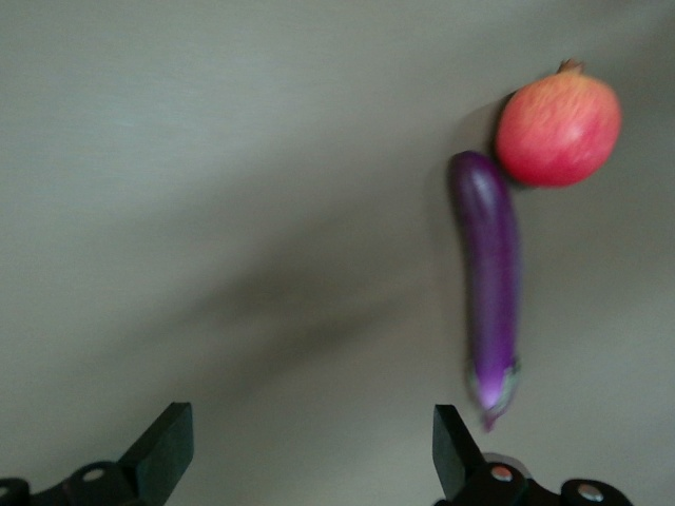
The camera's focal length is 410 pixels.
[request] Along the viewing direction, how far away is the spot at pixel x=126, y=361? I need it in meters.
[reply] 0.290 meters.
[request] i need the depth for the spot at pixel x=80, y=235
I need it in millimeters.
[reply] 265 millimeters.
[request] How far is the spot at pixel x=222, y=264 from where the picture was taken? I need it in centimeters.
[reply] 29.1 centimeters.
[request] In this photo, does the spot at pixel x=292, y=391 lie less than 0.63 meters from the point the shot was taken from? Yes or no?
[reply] Yes.
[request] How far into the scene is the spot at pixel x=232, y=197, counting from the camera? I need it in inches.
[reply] 11.1 inches.
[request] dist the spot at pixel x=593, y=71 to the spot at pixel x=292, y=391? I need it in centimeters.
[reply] 35.4 centimeters.
